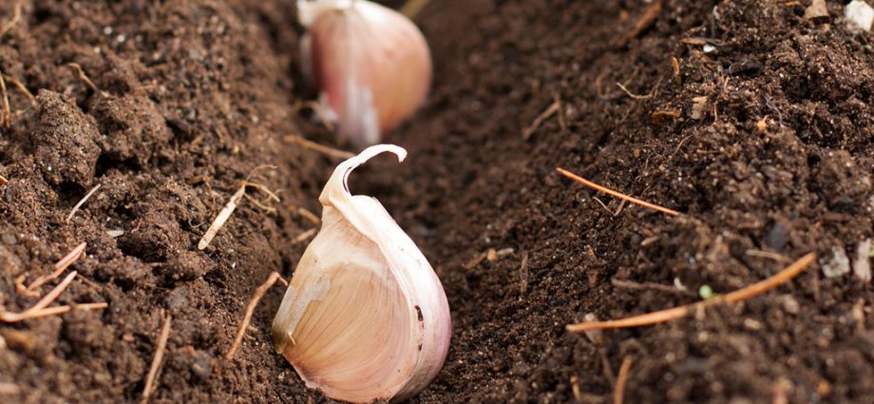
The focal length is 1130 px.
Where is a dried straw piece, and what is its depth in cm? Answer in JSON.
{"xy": [700, 304], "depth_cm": 15.3}
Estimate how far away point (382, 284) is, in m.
0.17
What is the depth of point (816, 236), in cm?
15.9
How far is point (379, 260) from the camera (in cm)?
17.4
